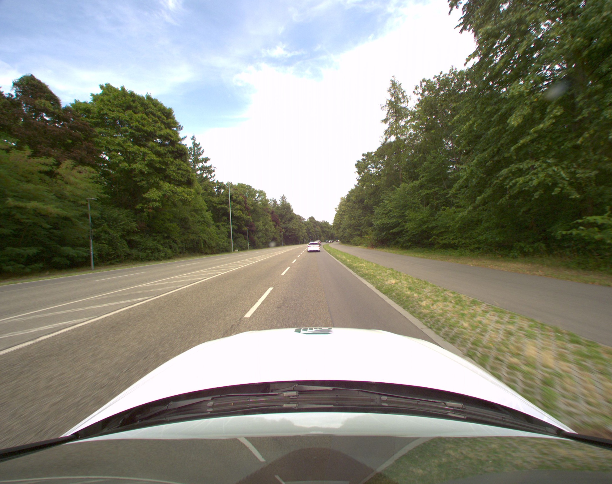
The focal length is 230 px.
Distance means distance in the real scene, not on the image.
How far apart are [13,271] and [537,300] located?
24.3 meters

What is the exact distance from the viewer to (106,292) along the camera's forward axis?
7.56 metres

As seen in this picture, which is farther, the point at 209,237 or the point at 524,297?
the point at 209,237

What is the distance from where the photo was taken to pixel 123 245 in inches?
837

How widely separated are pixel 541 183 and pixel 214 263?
62.3 ft

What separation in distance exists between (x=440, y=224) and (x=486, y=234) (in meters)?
4.82

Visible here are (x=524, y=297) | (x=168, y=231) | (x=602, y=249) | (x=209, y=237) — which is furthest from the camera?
(x=209, y=237)

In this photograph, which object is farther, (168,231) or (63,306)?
(168,231)

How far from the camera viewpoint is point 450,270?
31.8ft

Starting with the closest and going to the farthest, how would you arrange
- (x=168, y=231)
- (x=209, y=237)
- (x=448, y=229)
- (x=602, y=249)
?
1. (x=602, y=249)
2. (x=448, y=229)
3. (x=168, y=231)
4. (x=209, y=237)

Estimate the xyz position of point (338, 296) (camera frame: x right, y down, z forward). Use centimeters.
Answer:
(78, 149, 623)

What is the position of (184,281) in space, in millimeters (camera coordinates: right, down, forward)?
(-5151, 1654, 9385)

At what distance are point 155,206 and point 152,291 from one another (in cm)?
1843

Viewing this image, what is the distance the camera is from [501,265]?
10004 millimetres

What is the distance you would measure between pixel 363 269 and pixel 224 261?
1265 centimetres

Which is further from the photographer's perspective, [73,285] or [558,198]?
[558,198]

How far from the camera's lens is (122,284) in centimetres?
919

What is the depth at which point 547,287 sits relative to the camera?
6069 millimetres

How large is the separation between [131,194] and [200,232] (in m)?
10.6

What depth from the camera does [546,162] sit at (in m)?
8.06

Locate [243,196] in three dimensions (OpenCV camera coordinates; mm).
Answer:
(-16684, -11000, 57267)

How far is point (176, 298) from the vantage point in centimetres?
660

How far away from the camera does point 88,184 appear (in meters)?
15.9
